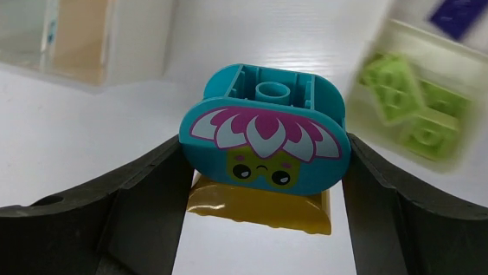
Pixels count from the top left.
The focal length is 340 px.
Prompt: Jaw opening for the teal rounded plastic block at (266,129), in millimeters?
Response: 58 mm

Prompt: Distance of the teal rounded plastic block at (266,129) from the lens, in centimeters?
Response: 11.8 cm

